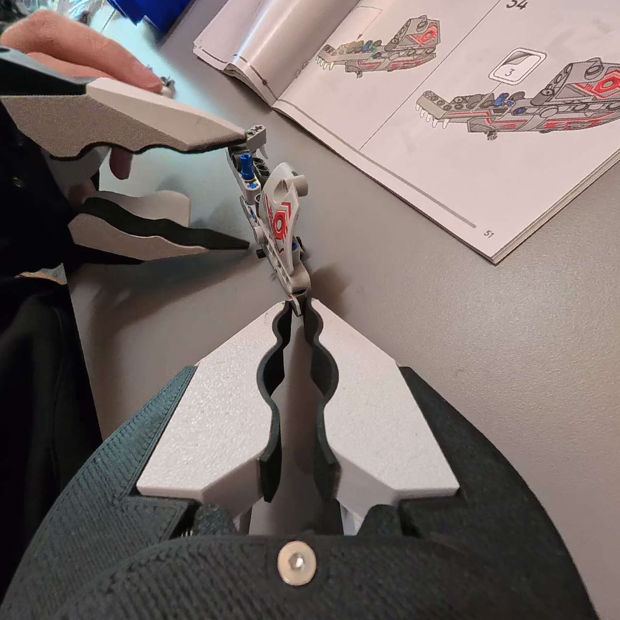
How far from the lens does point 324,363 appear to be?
10.0 cm

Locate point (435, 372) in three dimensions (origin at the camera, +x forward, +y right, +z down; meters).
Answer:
(0.127, 0.048, 0.024)

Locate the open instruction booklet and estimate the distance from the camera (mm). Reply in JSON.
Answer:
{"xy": [457, 88], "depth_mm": 168}

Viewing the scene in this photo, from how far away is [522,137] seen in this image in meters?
0.143

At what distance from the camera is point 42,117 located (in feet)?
0.479

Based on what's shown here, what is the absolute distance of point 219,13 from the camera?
34.5 cm

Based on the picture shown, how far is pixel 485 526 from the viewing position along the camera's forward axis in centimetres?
5.7

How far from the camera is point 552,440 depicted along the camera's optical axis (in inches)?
4.03

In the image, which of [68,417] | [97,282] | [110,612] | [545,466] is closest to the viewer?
[110,612]

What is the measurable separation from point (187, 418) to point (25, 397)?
0.232 m

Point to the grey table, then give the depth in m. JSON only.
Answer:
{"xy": [500, 365], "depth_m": 0.117}

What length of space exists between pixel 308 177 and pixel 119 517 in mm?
188

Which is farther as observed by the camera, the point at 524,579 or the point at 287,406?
the point at 287,406

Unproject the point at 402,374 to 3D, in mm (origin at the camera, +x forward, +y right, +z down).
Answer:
(92, 25, 19)

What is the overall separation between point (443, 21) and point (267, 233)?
5.99 inches

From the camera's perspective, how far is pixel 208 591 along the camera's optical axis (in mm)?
43

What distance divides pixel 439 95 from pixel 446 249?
0.085 m

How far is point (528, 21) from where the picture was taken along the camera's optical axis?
0.529 ft
